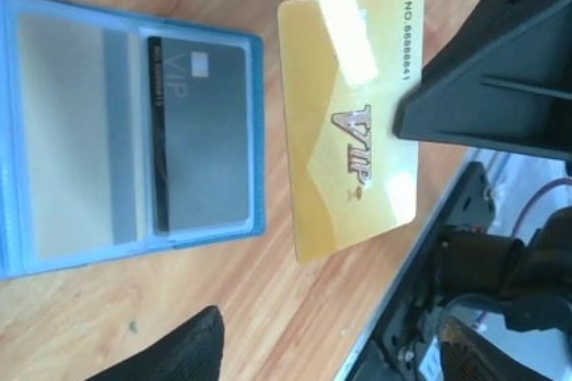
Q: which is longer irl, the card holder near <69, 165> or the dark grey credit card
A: the card holder
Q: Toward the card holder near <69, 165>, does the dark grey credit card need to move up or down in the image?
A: down
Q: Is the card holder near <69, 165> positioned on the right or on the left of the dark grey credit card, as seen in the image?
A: left
